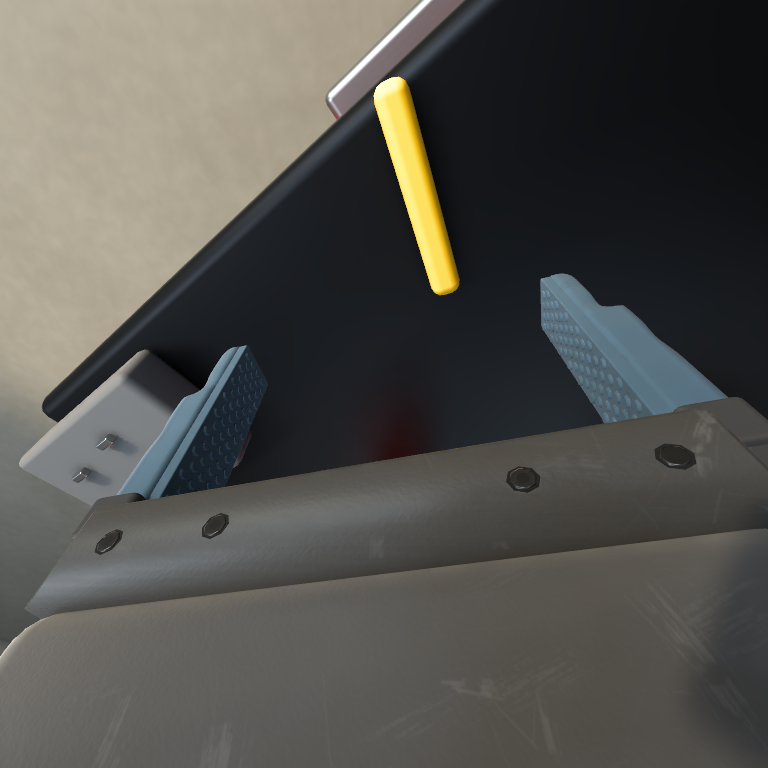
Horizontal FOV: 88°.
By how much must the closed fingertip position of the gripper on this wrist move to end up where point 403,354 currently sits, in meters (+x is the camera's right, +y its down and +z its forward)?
(0.015, -0.008, 0.205)

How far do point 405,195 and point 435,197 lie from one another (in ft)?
0.066

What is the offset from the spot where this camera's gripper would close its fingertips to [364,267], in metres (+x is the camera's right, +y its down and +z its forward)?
(-0.018, -0.073, 0.158)

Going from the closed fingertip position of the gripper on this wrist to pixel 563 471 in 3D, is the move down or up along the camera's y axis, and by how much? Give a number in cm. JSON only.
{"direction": "down", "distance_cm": 3.1}

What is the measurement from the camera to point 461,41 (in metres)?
0.230

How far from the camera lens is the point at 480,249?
0.301 metres

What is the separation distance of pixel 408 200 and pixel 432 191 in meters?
0.017

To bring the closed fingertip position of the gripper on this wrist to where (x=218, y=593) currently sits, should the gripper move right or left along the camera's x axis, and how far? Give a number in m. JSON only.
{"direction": "left", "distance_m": 0.027}

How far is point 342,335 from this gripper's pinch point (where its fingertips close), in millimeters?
199

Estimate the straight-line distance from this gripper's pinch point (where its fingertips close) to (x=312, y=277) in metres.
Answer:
0.186

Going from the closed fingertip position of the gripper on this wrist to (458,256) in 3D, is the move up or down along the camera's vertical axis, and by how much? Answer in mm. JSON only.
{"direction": "up", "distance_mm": 80}

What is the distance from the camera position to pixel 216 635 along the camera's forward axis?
50 mm

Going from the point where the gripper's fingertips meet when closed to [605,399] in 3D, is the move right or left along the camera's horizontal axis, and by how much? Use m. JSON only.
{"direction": "right", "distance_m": 0.054}

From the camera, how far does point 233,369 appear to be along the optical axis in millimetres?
140

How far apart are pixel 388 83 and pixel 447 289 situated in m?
0.132

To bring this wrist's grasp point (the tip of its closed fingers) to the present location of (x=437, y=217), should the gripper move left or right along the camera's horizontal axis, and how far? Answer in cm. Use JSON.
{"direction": "right", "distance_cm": 3.3}

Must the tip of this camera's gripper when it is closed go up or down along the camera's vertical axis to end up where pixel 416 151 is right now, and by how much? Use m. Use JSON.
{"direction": "up", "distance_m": 0.126}

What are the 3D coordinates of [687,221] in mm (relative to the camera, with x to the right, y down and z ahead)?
(222, -119, 288)

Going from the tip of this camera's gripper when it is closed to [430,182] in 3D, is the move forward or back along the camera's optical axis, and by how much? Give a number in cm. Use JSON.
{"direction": "forward", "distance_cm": 10.5}

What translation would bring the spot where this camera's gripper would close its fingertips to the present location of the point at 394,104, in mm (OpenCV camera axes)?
(3, -145, 78)
